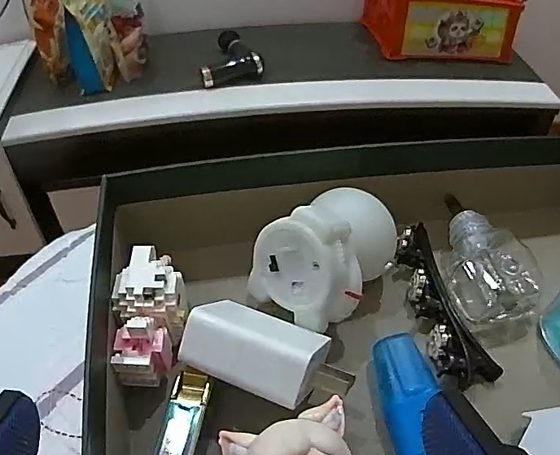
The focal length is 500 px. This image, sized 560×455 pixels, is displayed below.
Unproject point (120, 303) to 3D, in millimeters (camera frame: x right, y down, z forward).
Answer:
(-62, 30, 188)

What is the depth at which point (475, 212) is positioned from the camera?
24.6cm

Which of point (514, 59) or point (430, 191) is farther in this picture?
point (514, 59)

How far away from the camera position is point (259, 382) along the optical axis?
173 millimetres

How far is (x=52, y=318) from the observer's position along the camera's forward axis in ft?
0.747

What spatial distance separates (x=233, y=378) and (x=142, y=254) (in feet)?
0.209

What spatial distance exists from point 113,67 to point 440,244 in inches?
33.83

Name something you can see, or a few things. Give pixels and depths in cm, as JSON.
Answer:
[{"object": "white charger", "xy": [251, 349], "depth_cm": 17.5}, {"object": "box", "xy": [94, 450], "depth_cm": 14.0}, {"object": "white lamp", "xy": [321, 256], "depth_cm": 19.9}, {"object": "blue marker", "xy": [410, 410], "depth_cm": 18.3}, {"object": "small block figures", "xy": [142, 327], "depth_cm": 17.7}]

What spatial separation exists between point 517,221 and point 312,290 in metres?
0.145

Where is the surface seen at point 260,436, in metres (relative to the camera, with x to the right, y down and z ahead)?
(-0.005, 0.070, 0.158)

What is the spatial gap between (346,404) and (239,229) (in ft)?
0.323

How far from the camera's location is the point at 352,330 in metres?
0.226

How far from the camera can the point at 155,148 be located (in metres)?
0.932

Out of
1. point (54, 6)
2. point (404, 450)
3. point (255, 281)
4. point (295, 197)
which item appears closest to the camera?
point (404, 450)

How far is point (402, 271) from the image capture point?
0.817ft

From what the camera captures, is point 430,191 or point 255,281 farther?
point 430,191

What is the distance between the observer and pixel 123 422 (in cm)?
17.6

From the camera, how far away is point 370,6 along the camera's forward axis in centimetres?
108.9
